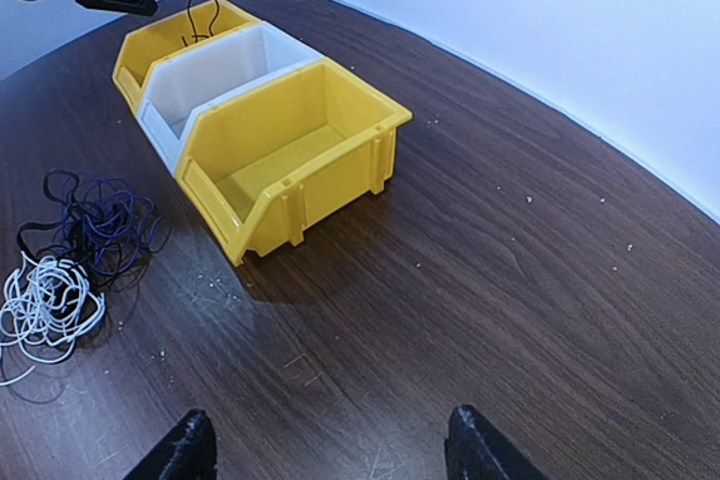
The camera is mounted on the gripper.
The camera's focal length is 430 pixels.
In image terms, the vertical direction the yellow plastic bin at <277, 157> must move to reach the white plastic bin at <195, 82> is up.
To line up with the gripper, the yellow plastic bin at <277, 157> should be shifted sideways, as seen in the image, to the right.
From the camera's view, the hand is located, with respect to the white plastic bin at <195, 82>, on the right.
